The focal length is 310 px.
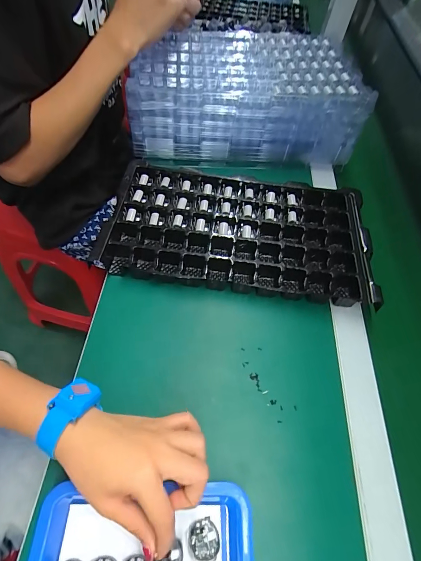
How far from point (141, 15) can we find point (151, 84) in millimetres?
90

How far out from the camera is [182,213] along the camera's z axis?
451 millimetres

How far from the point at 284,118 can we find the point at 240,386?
1.334 feet

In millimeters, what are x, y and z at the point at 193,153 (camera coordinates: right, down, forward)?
(-29, -212, 523)

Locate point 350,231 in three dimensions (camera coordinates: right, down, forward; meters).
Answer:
(0.199, -0.069, 0.445)

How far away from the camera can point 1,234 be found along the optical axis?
0.763 m

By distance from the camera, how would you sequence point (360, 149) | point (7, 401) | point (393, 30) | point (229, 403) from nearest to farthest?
point (7, 401) < point (229, 403) < point (360, 149) < point (393, 30)

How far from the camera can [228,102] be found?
464 mm

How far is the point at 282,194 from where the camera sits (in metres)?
0.484

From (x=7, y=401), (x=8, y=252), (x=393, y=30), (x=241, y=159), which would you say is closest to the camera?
(x=7, y=401)

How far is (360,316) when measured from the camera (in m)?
0.407

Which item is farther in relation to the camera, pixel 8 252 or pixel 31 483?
pixel 8 252

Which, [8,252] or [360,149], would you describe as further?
[8,252]

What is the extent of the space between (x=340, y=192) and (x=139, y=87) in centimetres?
33.8

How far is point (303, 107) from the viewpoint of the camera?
0.479 metres

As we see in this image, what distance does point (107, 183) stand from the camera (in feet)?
2.028

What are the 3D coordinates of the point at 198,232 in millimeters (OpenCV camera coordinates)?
(-16, -66, 434)

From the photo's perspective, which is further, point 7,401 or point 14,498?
point 14,498

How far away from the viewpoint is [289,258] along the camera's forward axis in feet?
1.448

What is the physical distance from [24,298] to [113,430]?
0.822 meters

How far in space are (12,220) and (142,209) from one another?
17.58 inches

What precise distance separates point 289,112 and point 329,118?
6.9cm

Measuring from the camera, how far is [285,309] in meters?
0.403
